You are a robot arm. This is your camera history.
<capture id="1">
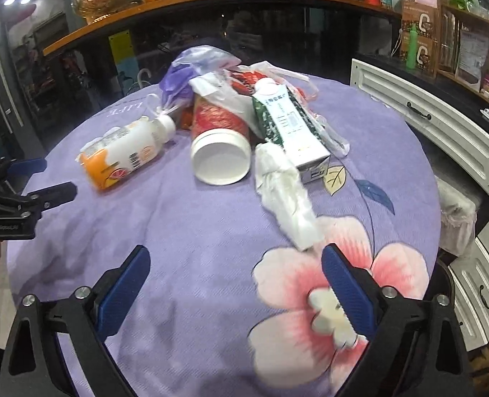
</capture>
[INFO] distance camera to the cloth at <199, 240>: 19.9 centimeters
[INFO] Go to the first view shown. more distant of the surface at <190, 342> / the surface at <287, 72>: The surface at <287, 72>
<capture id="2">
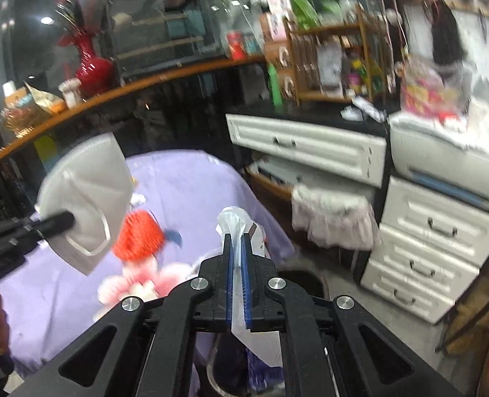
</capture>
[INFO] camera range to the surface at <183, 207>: 42.3 centimeters
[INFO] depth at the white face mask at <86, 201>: 16.6 centimeters
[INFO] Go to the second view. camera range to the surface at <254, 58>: 103.5 centimeters
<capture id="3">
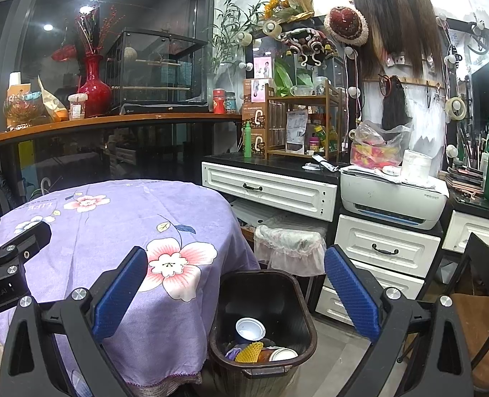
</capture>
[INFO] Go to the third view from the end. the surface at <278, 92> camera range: 23.6 centimeters
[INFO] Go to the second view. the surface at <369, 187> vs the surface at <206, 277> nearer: The surface at <206, 277>
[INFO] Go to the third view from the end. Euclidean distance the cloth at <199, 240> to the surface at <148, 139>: 15.6 centimeters
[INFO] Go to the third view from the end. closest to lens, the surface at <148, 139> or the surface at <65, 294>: The surface at <65, 294>
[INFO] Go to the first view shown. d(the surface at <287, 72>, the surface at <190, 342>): 35.1 centimeters
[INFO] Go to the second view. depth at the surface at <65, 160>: 14.5 centimeters
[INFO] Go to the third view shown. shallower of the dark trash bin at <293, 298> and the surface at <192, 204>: The dark trash bin at <293, 298>
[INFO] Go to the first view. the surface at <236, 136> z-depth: 21.3 centimeters
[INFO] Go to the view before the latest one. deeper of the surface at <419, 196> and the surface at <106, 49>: The surface at <106, 49>
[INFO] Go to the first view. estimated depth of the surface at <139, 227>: 21.2 centimeters
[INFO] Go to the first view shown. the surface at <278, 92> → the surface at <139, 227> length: 21.8 centimeters
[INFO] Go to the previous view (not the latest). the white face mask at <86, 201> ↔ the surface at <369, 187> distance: 80.1 centimeters
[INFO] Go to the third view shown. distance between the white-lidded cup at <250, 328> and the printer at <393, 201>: 60.8 centimeters
